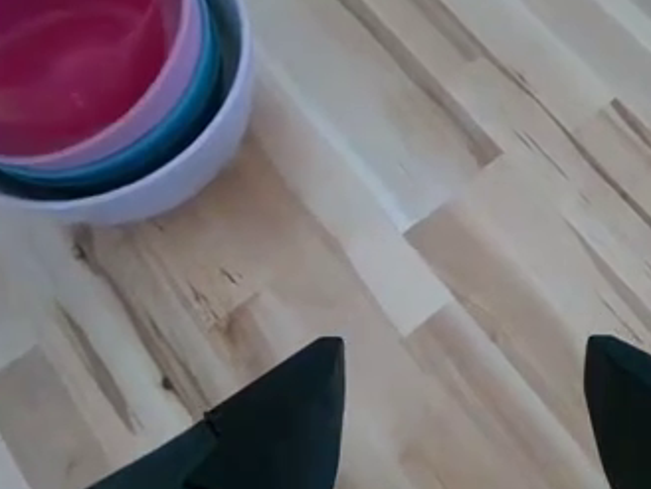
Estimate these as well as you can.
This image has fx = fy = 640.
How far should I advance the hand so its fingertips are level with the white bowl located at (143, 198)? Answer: 22.9 cm
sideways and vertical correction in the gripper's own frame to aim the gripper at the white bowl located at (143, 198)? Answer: 15.1 cm left, 3.4 cm down
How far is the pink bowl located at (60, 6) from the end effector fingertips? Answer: 38.4 cm
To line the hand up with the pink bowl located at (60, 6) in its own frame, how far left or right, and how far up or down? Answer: 21.9 cm left, 6.2 cm up
